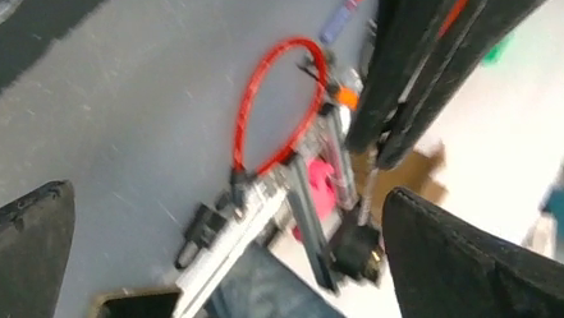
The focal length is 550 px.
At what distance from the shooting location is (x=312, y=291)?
103.5 centimetres

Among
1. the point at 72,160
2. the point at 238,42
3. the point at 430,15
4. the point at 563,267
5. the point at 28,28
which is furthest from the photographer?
the point at 238,42

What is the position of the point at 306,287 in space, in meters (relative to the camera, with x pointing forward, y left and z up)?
(1.035, -0.042, -0.235)

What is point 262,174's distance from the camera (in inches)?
30.93

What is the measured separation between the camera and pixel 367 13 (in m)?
0.886

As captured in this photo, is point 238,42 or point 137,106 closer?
point 137,106

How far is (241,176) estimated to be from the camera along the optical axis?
0.745 metres

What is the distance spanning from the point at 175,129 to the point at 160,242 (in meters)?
0.147

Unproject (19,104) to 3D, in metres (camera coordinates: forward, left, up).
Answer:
(0.446, 0.221, 0.046)

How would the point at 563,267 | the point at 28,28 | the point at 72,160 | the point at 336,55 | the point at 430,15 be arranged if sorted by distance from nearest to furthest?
1. the point at 563,267
2. the point at 430,15
3. the point at 28,28
4. the point at 72,160
5. the point at 336,55

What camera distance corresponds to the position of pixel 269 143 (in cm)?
79.0

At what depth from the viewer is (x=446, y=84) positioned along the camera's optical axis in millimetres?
130

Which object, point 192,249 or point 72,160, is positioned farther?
point 192,249

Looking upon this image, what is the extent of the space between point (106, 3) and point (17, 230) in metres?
0.420

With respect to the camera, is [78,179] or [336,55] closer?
[78,179]

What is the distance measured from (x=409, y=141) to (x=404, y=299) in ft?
0.126

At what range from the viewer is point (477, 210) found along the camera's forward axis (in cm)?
231.1

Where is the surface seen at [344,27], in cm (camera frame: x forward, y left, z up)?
(84.4, -9.4, 20.1)

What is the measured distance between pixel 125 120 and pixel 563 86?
2.610 m

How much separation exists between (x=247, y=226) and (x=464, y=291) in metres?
0.704

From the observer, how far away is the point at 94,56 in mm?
491

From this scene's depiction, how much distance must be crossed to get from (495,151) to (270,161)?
1925 mm

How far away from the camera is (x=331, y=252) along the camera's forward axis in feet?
3.403
